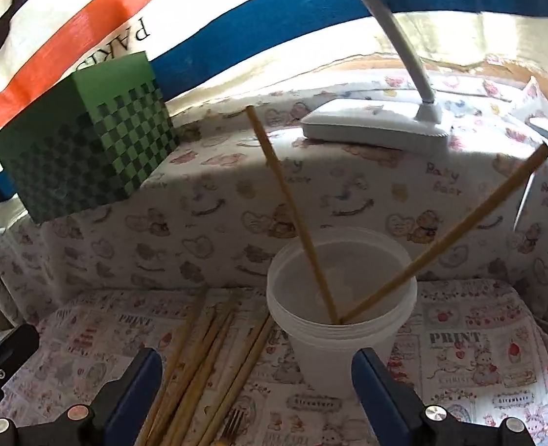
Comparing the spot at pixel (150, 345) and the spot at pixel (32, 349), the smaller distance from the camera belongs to the spot at pixel (32, 349).
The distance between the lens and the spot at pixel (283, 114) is 0.33 meters.
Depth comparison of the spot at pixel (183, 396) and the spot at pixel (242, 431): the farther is the spot at pixel (183, 396).
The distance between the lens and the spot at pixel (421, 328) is 0.24 meters.
